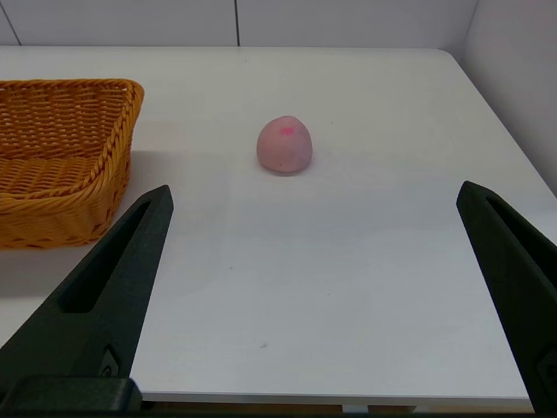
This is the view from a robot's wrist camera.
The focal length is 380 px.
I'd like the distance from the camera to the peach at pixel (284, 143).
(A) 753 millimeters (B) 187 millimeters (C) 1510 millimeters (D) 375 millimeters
(D)
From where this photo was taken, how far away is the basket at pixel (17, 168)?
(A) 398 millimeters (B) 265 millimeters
(A)
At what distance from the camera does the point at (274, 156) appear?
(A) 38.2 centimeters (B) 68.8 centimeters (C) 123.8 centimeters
(A)
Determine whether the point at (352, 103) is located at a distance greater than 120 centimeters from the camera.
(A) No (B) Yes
(A)
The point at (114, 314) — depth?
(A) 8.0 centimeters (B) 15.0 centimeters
(A)
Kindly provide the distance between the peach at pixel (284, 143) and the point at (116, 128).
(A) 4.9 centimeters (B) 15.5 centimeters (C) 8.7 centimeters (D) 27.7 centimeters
(B)
